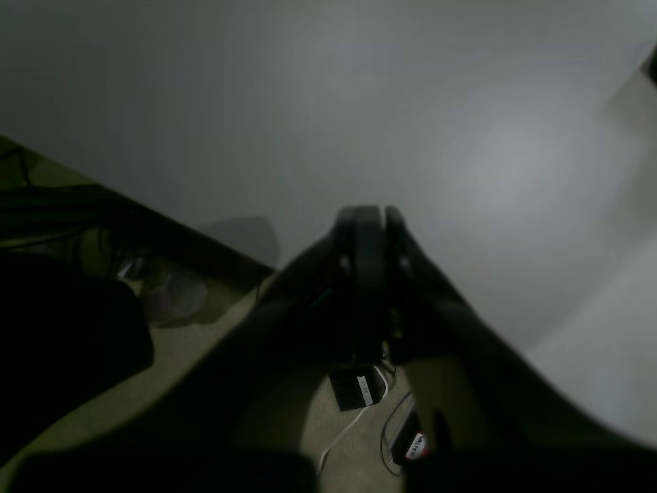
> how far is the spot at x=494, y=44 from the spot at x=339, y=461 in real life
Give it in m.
As the crow flies, the spot at x=339, y=461 to the spot at x=494, y=44 is 1.092 metres.
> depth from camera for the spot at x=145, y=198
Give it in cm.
The spot at x=145, y=198 is at a depth of 19.3 centimetres.
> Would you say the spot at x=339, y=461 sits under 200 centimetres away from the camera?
Yes
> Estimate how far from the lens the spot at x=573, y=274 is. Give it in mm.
The camera is separated from the spot at x=573, y=274 by 186 millimetres.
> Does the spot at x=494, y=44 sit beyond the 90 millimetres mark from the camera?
Yes
